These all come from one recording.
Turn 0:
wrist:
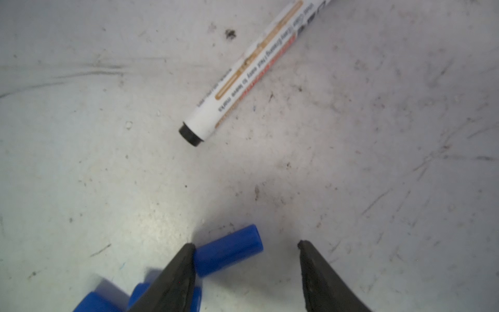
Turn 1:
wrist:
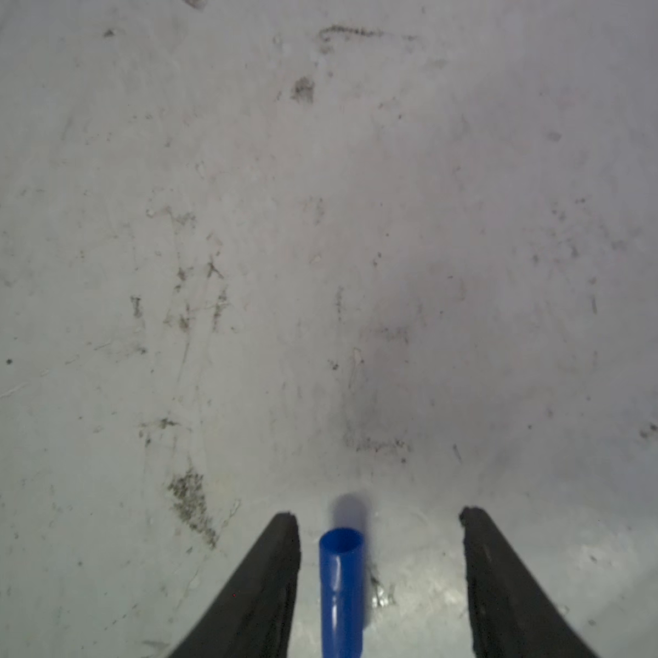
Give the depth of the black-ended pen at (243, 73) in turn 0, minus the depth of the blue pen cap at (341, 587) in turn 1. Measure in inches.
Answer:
-1.0 in
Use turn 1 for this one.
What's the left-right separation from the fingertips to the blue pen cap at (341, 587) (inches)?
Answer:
left by 0.4 in
